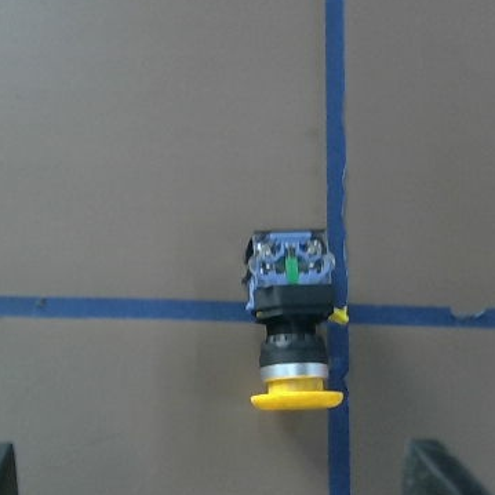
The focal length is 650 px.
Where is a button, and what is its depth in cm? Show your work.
Pixel: (295, 319)
Endpoints: (291, 230), (303, 410)
Apparent size = sqrt((303 - 291)^2 + (410 - 230)^2) = 180 px
Actual size ≈ 7.7 cm
Depth = focal length * actual size / apparent size = 650 * 7.7 / 180 = 27.8 cm
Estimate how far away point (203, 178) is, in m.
0.312
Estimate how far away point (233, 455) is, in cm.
29.0
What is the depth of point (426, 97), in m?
0.322
